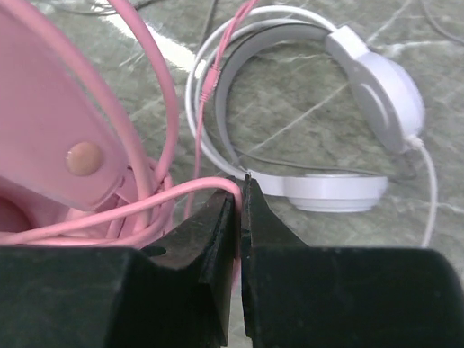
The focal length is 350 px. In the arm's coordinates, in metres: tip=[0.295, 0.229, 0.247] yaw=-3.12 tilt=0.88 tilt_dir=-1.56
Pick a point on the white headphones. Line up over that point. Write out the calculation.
White headphones: at (386, 93)
Going straight down, the gripper lands at: (246, 159)
Error right in the image ≈ 0.118 m
Error up in the image ≈ 0.060 m
Image right, in the arm's axes = (cos(yaw), sin(yaw)) = (cos(-3.12), sin(-3.12)) = (-1.000, -0.022)
Image up, in the arm's axes = (-sin(yaw), cos(yaw)) = (0.022, -1.000)
Move = error right × image right + error up × image up = 0.118 × (-1.000, -0.022) + 0.060 × (0.022, -1.000) = (-0.117, -0.063) m
New position = tip + move = (0.295, 0.229) + (-0.117, -0.063) = (0.178, 0.166) m
Distance to move = √((-0.117)² + (-0.063)²) = 0.133 m
Lined up before moving (within 0.02 m)? 0.133 ≥ 0.02, so no
